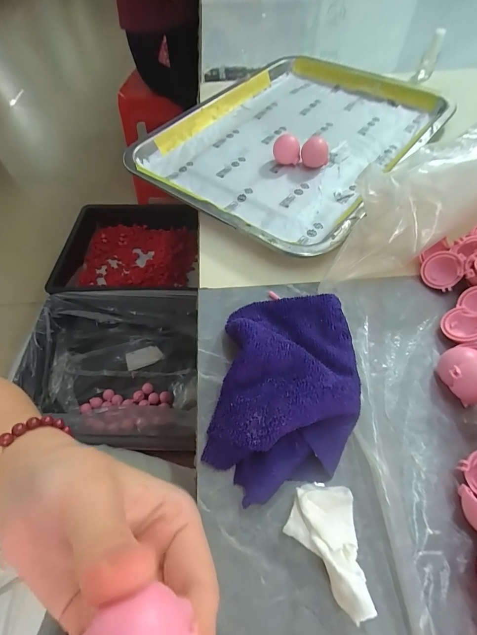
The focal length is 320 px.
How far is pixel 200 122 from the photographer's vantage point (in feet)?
1.31

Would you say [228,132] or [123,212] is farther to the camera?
[123,212]

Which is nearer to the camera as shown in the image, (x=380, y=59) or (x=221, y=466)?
(x=221, y=466)

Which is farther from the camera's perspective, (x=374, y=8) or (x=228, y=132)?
(x=374, y=8)

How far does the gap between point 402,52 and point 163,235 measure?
0.94 meters

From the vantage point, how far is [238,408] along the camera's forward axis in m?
0.20

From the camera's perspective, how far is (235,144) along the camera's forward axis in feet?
1.27

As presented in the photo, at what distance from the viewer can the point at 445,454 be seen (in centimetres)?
19.7

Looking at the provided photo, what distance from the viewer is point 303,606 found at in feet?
0.52

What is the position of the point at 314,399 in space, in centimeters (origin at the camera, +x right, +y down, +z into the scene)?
(4.5, 4.8, 18.8)

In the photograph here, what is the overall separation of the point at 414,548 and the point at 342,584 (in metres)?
0.05

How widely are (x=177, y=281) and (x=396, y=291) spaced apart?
909 millimetres

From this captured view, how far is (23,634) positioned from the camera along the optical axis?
238mm

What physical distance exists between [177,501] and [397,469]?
131 mm

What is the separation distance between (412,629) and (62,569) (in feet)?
0.55

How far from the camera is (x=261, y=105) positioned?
434 millimetres

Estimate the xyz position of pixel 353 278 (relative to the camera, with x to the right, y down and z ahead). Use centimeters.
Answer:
(9.6, -3.2, 26.5)

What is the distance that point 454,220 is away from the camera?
0.792ft

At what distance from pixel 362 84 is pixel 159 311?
69.3 cm

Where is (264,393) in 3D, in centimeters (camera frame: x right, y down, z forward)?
(1.6, 4.6, 19.4)

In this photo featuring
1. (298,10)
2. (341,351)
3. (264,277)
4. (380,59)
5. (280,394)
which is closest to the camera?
(280,394)

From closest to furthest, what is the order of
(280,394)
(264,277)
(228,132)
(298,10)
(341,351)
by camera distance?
1. (280,394)
2. (341,351)
3. (264,277)
4. (228,132)
5. (298,10)

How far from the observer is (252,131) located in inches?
15.79
